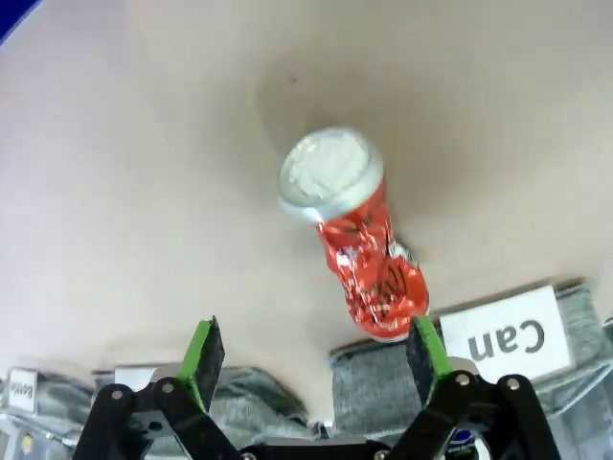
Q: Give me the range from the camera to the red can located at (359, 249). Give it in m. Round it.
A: 0.16 m
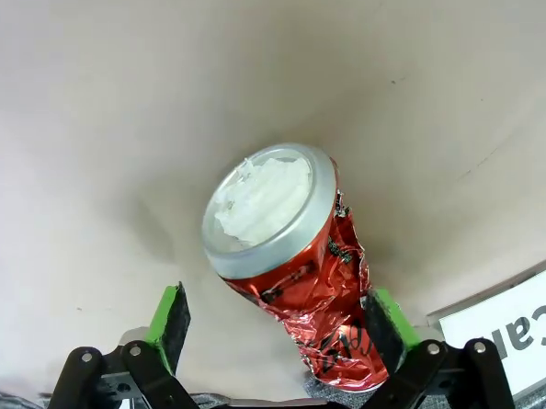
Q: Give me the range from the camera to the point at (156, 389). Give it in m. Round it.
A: 0.07 m
